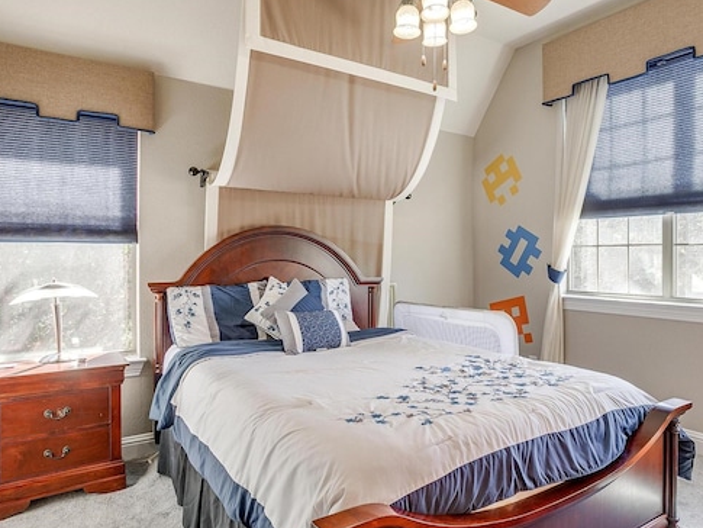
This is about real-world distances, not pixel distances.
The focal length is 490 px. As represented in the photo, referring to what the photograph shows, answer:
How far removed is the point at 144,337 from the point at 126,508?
3.54ft

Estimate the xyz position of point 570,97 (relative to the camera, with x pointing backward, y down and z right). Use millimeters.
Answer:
(-3709, -1298, 1719)

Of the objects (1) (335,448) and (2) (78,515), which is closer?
(1) (335,448)

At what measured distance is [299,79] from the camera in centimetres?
283

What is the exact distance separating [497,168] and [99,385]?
3.55 metres

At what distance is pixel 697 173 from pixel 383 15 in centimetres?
224

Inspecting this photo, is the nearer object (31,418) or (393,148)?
(31,418)

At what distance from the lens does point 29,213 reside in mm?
2920

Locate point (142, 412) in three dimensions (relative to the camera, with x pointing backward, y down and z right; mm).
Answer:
(-3248, 969, -1348)

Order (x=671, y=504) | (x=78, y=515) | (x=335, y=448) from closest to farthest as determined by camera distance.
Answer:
(x=335, y=448) < (x=671, y=504) < (x=78, y=515)

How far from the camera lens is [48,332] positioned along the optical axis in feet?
10.1

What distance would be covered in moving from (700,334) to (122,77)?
3.97 meters

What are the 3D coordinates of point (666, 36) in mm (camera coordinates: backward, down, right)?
(-3072, -1489, 2068)

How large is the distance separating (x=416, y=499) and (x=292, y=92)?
2.34 meters

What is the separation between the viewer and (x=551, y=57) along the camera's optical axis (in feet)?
12.4

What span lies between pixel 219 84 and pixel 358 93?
1.04 metres

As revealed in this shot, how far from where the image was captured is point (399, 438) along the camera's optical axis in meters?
1.40

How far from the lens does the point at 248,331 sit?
3.07 meters

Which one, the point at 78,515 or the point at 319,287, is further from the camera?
the point at 319,287

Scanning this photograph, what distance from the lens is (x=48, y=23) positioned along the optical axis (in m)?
2.83

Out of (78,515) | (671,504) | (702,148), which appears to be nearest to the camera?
(671,504)

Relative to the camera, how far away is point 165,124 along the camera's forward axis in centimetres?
328

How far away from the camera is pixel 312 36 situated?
2595 mm
